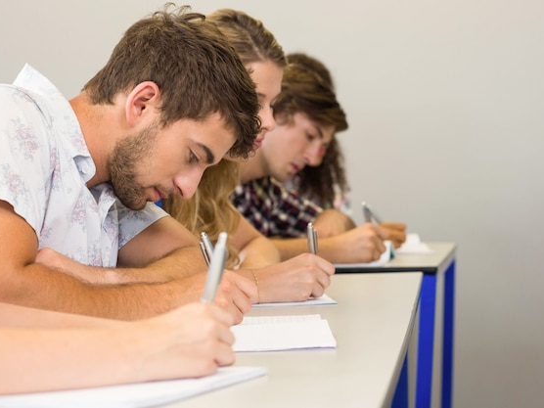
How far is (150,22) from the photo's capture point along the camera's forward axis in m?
1.53

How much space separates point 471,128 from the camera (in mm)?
3985

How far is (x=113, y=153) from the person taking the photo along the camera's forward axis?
4.86ft

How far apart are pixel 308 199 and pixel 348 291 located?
64.7 inches

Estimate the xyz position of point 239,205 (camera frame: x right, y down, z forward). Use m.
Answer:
(-0.11, 0.01, 2.89)

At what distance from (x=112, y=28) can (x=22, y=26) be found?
1.31 feet

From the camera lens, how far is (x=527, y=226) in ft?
12.9

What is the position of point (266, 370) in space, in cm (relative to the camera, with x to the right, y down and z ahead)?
(-1, 18, 92)

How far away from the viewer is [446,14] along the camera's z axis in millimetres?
3984

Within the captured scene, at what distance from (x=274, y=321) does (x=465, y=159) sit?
9.28 feet

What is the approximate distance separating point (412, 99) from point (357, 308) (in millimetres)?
2659

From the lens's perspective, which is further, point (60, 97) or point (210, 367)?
point (60, 97)

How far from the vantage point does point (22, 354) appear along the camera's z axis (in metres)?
0.75

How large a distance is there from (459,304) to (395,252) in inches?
53.0

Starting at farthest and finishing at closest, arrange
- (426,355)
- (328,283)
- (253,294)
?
(426,355) → (328,283) → (253,294)

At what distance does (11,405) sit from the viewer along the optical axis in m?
0.74

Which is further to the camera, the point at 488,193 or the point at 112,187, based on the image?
the point at 488,193

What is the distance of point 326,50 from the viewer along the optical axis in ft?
13.3

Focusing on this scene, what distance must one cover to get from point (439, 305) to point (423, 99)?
5.49ft

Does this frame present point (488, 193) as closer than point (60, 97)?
No

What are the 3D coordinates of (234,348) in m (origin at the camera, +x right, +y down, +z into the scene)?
(-0.05, 0.18, 1.07)

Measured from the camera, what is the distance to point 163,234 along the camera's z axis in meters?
1.75

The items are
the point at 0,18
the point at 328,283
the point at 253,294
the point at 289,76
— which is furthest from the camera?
the point at 0,18
